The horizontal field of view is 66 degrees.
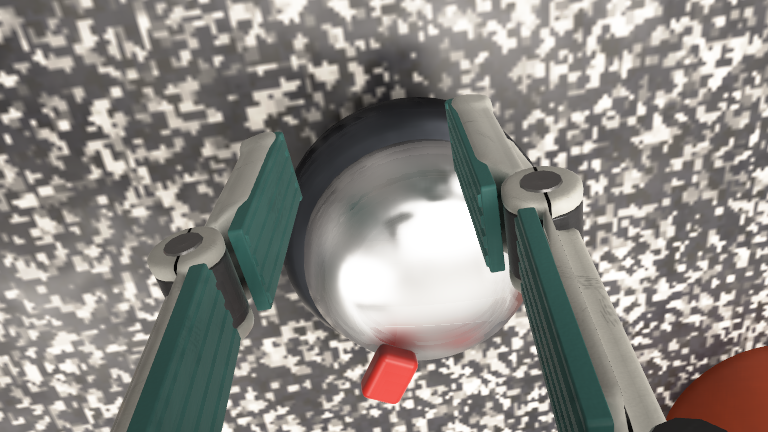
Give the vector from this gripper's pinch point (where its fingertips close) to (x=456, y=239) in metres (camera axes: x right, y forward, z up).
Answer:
(0.029, 0.035, -0.020)

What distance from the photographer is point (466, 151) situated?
0.482 feet

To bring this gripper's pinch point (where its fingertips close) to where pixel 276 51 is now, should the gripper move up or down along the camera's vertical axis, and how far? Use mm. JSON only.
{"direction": "up", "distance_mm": 50}

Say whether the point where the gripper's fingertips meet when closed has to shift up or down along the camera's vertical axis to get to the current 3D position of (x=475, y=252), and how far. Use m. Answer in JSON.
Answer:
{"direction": "down", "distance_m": 0.024}

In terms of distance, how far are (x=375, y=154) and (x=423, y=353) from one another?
0.079 metres

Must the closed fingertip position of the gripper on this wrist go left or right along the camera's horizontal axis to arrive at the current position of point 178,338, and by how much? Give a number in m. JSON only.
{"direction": "left", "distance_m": 0.033}

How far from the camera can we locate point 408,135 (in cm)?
21.5

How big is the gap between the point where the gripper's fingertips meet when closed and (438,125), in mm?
54

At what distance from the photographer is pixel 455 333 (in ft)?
0.737

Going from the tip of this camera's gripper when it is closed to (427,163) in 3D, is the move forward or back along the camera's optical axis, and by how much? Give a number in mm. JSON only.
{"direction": "forward", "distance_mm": 32}

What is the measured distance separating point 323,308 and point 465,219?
0.065 metres

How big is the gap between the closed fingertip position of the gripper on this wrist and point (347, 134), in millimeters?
50

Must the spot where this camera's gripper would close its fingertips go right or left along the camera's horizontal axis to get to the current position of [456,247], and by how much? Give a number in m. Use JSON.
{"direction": "right", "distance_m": 0.029}

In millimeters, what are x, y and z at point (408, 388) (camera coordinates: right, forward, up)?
(12, 300, -87)

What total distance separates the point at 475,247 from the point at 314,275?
59mm

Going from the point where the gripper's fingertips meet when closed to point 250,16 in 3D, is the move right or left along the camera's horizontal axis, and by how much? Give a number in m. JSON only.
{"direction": "left", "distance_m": 0.044}

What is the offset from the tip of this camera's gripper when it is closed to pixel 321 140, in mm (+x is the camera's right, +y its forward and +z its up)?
(-20, 59, 18)

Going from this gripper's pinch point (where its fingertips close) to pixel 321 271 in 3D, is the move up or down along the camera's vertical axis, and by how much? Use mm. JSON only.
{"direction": "down", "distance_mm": 31}

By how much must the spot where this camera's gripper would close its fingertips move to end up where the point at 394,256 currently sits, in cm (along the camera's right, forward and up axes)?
(0.8, 3.5, -2.6)

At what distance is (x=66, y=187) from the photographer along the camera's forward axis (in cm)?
23.4
